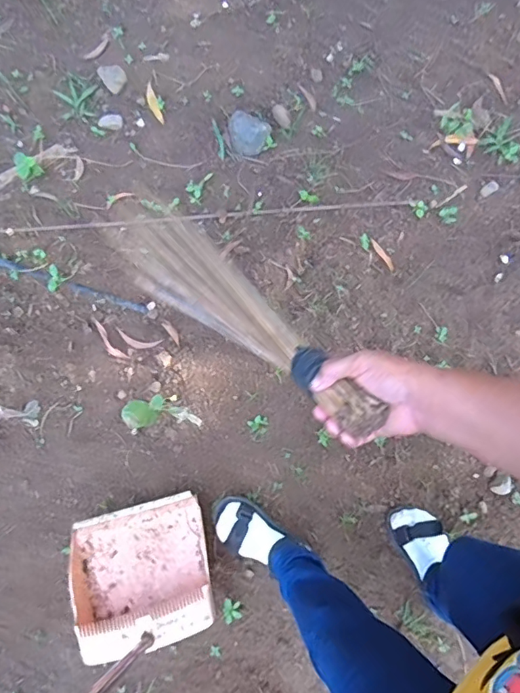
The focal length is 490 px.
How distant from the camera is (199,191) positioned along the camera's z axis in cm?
138.9

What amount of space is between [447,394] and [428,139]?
4.091 feet

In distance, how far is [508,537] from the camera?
1082 millimetres

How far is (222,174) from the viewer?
1.411 m

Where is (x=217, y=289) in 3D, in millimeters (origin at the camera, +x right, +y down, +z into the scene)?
(-55, -73, 633)

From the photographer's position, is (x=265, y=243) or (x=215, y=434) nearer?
(x=215, y=434)

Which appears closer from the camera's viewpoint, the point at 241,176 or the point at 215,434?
the point at 215,434

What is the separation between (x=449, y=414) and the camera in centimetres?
40.4

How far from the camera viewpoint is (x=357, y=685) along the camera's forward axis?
605mm

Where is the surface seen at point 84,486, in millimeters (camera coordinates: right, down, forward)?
(-407, 326, 1143)

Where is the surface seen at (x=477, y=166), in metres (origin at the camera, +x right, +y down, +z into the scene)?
(0.625, -0.516, 1.416)

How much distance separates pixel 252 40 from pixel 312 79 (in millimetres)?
211

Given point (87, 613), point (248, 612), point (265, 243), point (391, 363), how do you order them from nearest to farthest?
point (391, 363) < point (87, 613) < point (248, 612) < point (265, 243)

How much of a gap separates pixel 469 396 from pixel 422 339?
0.892 metres

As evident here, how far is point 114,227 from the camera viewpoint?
4.411ft

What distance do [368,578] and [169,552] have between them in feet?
1.452

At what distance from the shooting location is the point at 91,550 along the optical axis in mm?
1015

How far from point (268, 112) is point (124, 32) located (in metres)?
0.473

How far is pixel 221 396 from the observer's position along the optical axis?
3.790 feet

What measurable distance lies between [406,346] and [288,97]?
0.805 meters

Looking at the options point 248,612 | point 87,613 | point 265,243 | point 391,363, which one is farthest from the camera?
point 265,243

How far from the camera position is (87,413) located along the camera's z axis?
3.819ft
